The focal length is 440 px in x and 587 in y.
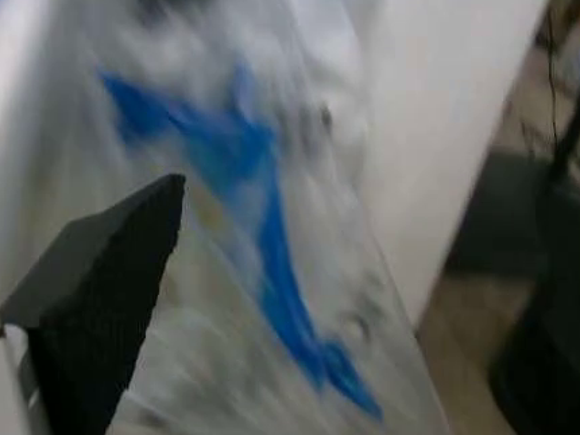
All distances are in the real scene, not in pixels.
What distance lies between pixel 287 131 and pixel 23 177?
0.17m

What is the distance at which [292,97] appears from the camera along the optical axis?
0.32 metres

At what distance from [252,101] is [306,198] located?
0.08 m

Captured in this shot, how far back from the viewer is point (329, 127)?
345 mm

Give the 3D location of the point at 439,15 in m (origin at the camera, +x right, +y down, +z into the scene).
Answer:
(0.158, -0.160, 0.450)

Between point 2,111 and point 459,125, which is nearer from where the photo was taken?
point 2,111

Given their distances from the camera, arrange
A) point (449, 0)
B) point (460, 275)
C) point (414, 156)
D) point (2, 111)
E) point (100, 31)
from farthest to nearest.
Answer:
point (460, 275) > point (414, 156) > point (449, 0) > point (100, 31) > point (2, 111)

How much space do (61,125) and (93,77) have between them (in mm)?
29

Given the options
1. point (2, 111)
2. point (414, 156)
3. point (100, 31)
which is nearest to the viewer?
point (2, 111)

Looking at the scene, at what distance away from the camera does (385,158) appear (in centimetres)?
51.6

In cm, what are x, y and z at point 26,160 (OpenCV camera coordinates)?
(-13.2, -2.2, 22.8)

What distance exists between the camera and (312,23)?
31.5cm

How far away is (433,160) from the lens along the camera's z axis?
57.7cm

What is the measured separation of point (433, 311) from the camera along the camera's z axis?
95.8cm

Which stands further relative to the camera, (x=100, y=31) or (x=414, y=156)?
(x=414, y=156)

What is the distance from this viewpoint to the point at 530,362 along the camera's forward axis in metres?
0.76

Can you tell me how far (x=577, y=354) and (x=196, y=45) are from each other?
70.9cm

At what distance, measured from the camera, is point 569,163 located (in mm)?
1510

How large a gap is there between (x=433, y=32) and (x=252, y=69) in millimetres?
245

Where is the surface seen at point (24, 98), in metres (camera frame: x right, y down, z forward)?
(-0.126, -0.043, 0.216)

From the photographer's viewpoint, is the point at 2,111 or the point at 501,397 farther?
the point at 501,397

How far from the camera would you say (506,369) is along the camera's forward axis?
80.9cm

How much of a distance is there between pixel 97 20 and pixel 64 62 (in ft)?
0.09
